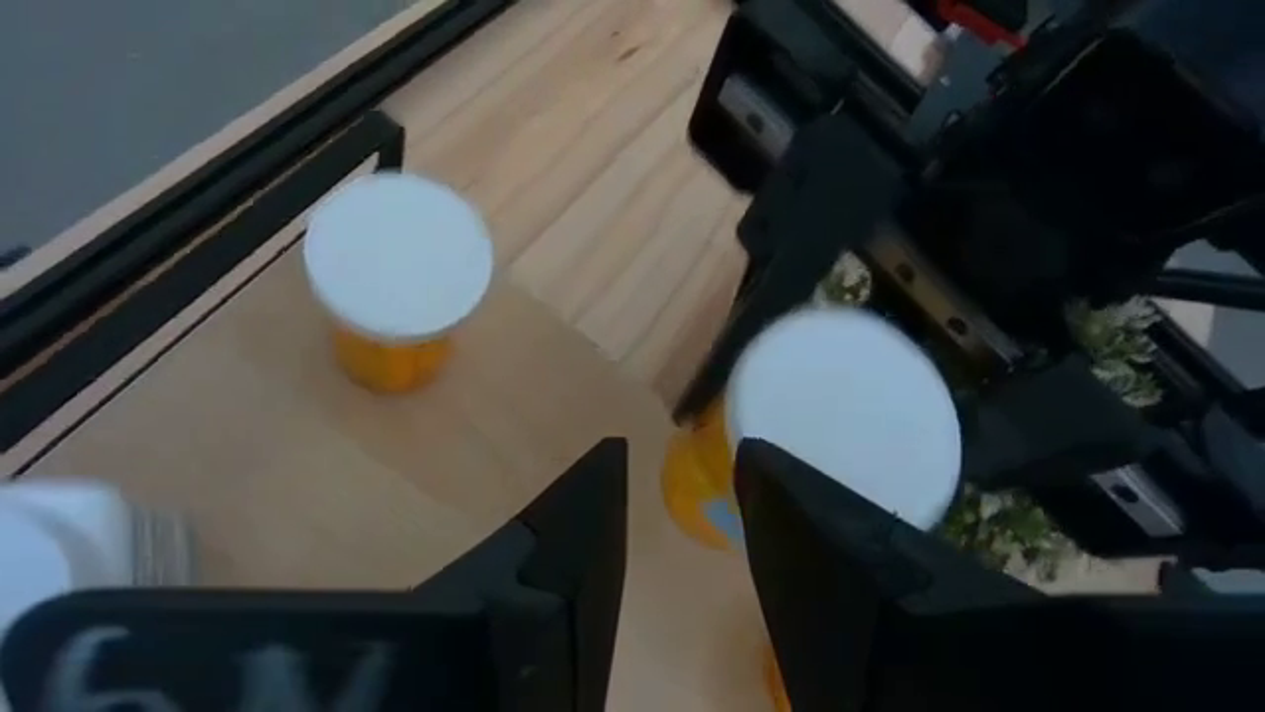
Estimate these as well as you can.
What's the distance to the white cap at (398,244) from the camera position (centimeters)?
Around 16.1 centimeters.
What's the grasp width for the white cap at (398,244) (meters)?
Around 0.045 meters.
